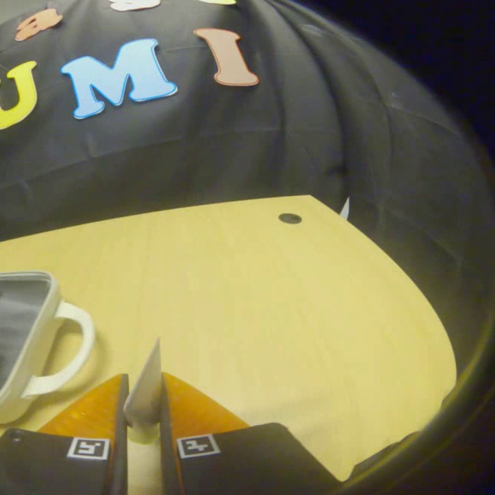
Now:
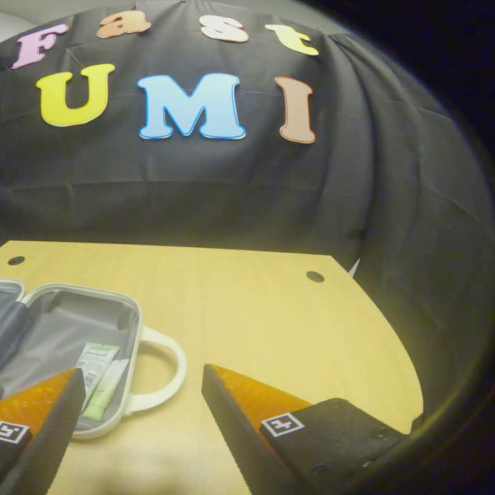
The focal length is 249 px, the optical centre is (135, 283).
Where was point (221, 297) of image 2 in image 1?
[174, 257]
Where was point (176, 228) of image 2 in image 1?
[135, 199]
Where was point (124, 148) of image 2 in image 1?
[63, 133]
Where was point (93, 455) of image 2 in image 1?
hidden
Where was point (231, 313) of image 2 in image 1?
[183, 272]
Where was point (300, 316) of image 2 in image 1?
[271, 264]
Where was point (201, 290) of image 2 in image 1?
[152, 254]
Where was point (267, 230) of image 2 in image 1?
[233, 182]
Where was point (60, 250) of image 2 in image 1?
[25, 243]
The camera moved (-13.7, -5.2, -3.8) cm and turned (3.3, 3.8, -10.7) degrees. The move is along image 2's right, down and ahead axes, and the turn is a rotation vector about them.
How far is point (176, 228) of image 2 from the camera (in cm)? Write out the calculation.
Match in image 1: (135, 199)
Lens distortion: too large to triangulate
Estimated depth ~ 80.8 cm
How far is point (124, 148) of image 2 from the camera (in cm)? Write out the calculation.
Match in image 1: (63, 133)
Lens distortion: too large to triangulate
Estimated depth ~ 67.6 cm
